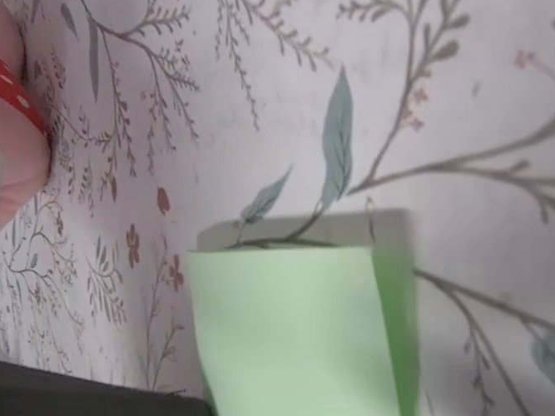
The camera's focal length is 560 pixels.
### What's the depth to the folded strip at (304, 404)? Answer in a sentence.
The depth is 14.0 centimetres.

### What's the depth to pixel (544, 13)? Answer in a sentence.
The depth is 8.3 centimetres.

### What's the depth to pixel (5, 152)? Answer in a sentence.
The depth is 33.2 centimetres.

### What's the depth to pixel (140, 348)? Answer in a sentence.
The depth is 24.2 centimetres.

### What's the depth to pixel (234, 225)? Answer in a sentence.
The depth is 16.9 centimetres.

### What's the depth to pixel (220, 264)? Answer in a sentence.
The depth is 17.6 centimetres.

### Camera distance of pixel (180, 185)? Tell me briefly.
Roughly 20.1 centimetres from the viewpoint.

